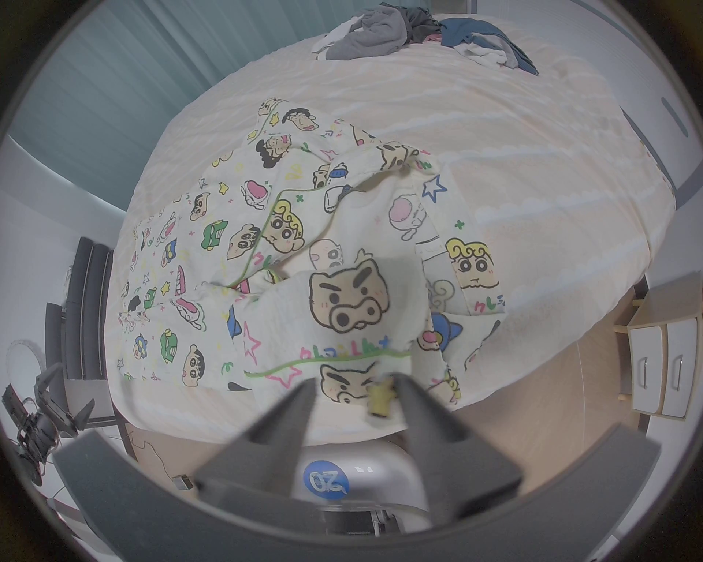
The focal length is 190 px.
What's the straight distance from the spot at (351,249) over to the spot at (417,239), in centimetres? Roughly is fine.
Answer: 6 cm
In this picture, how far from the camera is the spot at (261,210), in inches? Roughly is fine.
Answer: 8 in
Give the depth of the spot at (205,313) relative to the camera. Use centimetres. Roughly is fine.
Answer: 17 cm
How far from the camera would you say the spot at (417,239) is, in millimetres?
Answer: 154 mm
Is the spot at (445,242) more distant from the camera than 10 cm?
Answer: yes
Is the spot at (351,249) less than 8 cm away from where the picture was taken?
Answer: no
